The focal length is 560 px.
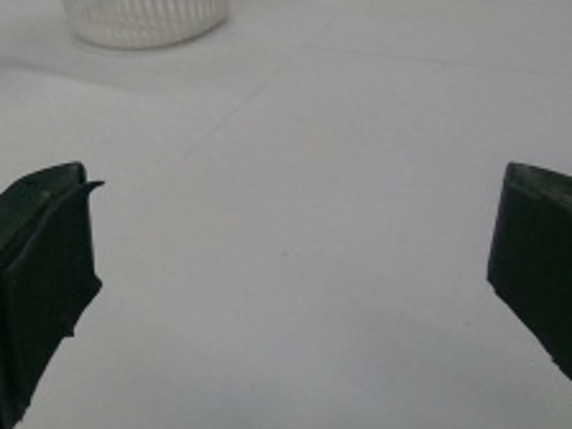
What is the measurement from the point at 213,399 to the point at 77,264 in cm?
8.9

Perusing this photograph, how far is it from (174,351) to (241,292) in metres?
0.031

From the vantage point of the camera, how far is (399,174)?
0.242 meters

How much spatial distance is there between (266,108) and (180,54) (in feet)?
0.334

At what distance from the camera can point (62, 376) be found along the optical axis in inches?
6.93

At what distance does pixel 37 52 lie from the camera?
39.2cm

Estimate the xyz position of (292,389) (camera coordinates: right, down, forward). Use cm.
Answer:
(0.2, 5.2, 16.7)

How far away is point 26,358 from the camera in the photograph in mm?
75

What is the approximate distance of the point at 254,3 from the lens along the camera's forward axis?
426 millimetres

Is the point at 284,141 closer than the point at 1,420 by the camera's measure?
No

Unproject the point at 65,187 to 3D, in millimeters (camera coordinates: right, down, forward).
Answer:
(-36, -4, 87)

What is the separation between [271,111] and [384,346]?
15.5cm

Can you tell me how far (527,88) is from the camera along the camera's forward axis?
0.952ft

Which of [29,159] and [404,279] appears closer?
[404,279]

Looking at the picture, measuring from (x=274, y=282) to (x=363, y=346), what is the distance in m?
0.040

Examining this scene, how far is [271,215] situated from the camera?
0.228 meters

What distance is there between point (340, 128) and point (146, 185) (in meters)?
0.098

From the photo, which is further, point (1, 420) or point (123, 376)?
point (123, 376)

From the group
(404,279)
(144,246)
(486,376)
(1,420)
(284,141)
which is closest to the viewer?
(1,420)

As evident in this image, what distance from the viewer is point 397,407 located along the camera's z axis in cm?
16.2

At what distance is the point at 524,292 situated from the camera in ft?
0.318

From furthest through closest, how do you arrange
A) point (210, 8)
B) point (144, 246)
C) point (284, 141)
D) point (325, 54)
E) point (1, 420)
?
point (210, 8) → point (325, 54) → point (284, 141) → point (144, 246) → point (1, 420)

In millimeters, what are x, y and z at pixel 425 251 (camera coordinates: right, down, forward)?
(50, 13, 206)
